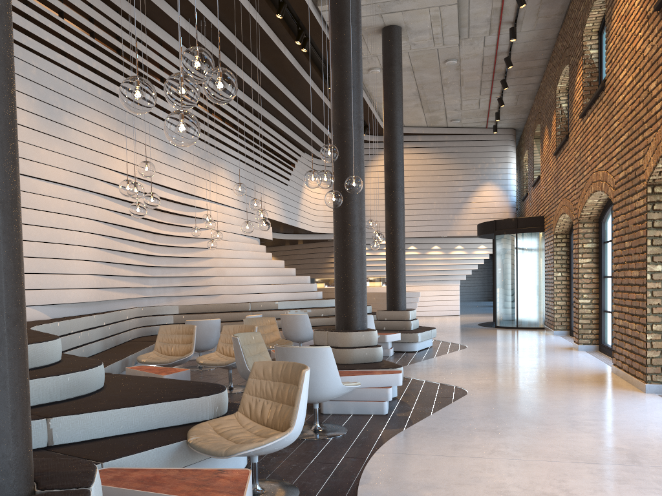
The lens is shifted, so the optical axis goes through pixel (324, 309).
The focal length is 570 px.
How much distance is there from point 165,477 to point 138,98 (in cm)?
175

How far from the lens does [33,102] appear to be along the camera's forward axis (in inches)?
252

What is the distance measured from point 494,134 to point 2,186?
1893 cm

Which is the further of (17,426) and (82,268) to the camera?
(82,268)

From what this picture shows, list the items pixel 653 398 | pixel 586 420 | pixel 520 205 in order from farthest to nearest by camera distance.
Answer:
1. pixel 520 205
2. pixel 653 398
3. pixel 586 420

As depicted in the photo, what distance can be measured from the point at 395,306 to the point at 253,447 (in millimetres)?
7988

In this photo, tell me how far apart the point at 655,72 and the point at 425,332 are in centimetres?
559

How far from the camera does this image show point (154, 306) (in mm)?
10461

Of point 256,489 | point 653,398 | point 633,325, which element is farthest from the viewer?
point 633,325

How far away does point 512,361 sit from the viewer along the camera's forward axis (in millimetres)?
8691

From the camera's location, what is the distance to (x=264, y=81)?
12123mm

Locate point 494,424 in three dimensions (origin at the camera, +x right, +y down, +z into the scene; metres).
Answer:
(1.47, 0.99, 4.92)

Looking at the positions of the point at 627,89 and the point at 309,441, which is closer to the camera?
the point at 309,441

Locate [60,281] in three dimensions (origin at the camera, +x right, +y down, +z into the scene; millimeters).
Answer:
(-3145, -330, 6792)

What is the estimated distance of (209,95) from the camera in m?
2.71

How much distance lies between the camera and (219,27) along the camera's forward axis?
9.66 meters

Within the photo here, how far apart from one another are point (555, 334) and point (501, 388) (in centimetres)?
670

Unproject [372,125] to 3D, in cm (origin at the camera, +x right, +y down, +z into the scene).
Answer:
(145, -552, 1707)

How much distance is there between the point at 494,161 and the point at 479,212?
173 cm

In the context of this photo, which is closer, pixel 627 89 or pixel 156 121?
pixel 627 89

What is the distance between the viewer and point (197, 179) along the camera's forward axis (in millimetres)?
10288

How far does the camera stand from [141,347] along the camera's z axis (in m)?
8.38

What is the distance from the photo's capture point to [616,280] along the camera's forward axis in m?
7.24
